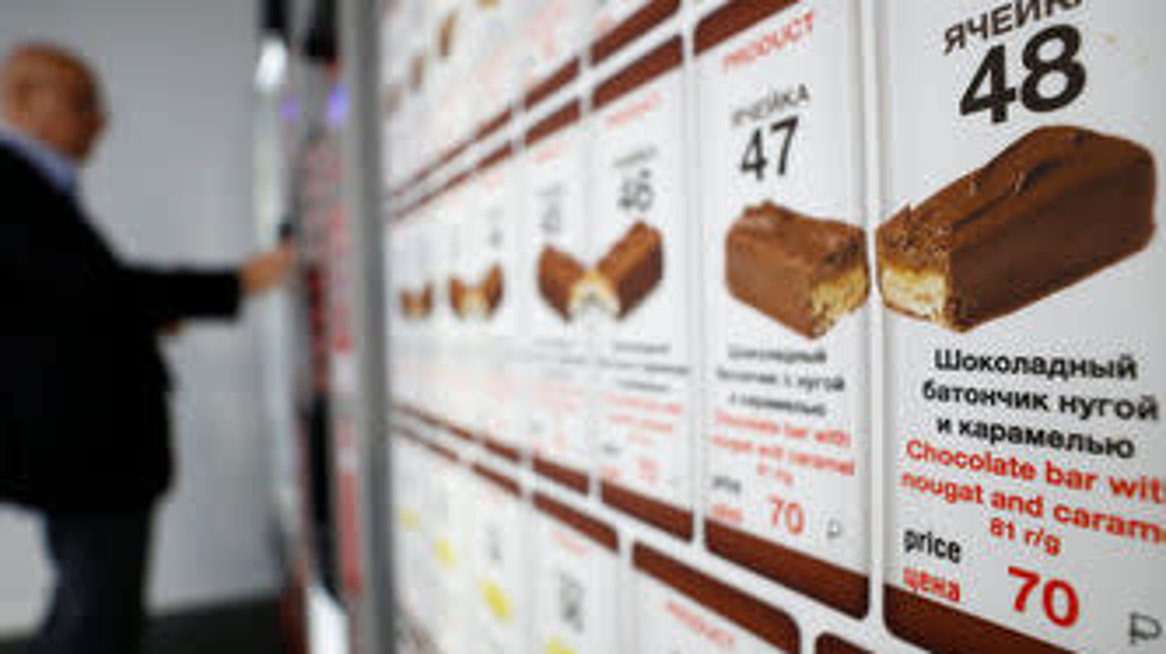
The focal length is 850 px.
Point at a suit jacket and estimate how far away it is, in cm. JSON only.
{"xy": [64, 340], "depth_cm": 180.2}
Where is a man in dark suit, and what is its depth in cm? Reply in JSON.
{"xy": [71, 424], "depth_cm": 179.2}
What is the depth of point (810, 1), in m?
0.545
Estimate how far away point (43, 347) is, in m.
1.793
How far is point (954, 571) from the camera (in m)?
0.490
